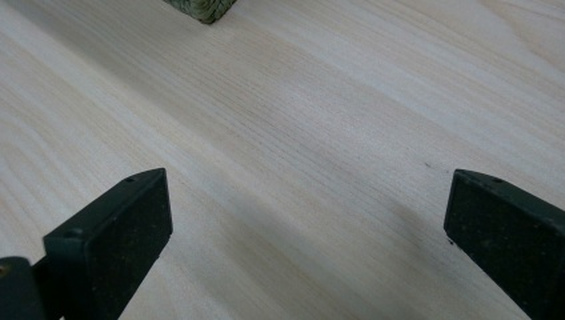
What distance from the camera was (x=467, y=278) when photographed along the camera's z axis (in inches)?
4.14

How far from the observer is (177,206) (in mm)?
125

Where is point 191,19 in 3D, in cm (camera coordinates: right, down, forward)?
(-4.9, -7.6, 15.5)

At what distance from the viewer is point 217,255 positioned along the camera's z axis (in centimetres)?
11.7

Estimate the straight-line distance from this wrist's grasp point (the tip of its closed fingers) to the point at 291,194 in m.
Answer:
0.013

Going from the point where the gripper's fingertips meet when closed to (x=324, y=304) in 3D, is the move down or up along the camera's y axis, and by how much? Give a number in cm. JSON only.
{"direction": "down", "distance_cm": 4.8}

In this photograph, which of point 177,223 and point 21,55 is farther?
point 21,55

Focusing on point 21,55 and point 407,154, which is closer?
point 407,154

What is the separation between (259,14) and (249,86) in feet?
0.141

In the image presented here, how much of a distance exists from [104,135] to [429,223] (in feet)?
0.495

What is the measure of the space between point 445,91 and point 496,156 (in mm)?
34

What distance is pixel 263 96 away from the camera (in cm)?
13.6

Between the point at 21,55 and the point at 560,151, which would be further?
the point at 21,55

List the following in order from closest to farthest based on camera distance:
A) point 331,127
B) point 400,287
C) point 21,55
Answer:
point 400,287 → point 331,127 → point 21,55

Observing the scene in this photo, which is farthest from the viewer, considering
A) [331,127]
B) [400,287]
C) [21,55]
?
[21,55]

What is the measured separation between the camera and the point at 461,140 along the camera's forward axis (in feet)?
0.393

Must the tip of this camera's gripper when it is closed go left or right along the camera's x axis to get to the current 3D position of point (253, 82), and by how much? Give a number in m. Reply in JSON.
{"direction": "left", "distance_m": 0.022}

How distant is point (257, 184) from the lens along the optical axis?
12.4 cm

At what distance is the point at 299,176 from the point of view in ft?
0.404

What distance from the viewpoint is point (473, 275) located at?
0.105 meters

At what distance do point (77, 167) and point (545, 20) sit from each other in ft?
0.745

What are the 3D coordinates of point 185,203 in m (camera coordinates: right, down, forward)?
(-0.042, 0.019, 0.125)

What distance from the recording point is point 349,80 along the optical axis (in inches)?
5.26

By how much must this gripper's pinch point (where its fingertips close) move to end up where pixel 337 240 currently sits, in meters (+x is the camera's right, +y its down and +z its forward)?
(0.013, 0.025, 0.002)

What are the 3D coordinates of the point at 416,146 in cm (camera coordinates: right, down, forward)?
(5.6, -0.6, 12.1)

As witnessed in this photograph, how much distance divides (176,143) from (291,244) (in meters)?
0.070

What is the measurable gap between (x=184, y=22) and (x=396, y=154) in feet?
0.420
